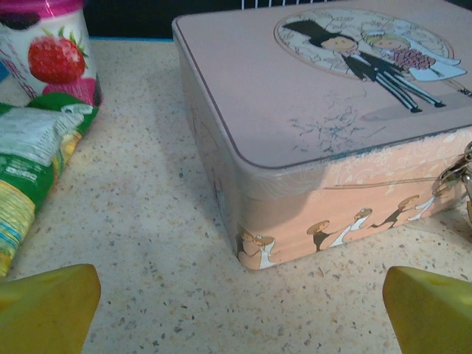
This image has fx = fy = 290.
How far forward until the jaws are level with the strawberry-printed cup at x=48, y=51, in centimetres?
17.2 cm.
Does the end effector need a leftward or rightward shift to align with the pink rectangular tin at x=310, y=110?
Right.
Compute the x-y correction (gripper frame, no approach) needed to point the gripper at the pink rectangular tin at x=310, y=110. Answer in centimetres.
3.3 cm right; 3.9 cm up.
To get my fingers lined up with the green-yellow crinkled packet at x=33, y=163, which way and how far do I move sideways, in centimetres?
14.0 cm left.
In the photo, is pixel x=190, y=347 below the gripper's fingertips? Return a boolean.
True.
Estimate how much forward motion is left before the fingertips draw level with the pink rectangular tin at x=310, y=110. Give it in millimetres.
69 mm.
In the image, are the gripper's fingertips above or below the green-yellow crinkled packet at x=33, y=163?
Below.
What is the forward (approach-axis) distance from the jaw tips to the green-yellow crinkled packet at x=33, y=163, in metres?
0.105 m.
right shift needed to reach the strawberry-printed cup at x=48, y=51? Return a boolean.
False
